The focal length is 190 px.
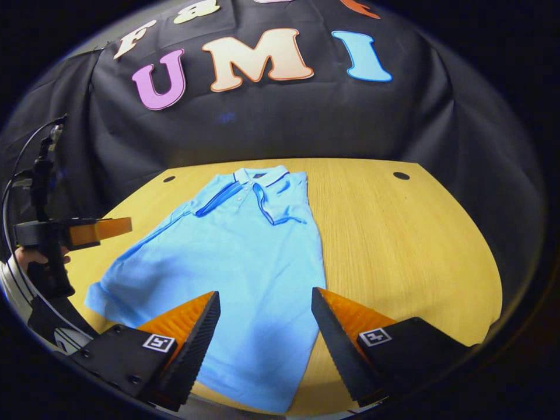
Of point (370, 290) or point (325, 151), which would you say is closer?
point (370, 290)

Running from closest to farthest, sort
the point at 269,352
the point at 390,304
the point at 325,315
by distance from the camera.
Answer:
the point at 325,315, the point at 269,352, the point at 390,304

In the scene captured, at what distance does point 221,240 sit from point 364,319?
28.0 centimetres

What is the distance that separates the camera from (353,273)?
23.6 cm

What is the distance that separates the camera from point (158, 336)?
5.7cm

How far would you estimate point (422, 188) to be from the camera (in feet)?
1.318

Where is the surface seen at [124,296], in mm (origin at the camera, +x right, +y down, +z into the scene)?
(-261, 168, 202)

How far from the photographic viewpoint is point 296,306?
203 millimetres

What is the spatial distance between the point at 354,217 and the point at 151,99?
2.752 ft

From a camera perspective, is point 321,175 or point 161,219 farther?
point 321,175

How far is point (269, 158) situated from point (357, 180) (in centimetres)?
33.5

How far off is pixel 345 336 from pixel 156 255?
1.143ft

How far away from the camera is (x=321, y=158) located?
0.625 meters

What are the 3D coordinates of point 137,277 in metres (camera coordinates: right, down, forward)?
(-0.251, 0.136, 0.243)

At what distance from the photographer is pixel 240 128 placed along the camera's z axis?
1.938 ft

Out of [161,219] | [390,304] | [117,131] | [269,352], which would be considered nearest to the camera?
[269,352]

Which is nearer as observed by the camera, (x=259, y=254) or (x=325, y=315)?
(x=325, y=315)

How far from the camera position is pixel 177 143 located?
642mm

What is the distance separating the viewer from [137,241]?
0.328m

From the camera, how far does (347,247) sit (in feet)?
0.913

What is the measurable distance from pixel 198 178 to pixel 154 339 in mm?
607

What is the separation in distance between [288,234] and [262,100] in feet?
1.651

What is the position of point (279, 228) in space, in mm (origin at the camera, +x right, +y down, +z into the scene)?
(-1, 37, 332)
